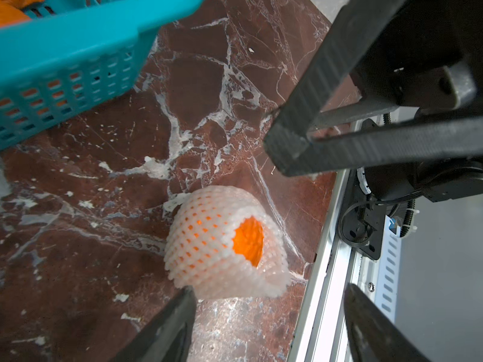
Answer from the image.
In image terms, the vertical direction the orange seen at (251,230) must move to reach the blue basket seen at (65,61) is up.
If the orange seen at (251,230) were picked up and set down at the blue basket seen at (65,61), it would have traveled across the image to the left.
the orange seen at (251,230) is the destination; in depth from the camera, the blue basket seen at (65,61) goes farther
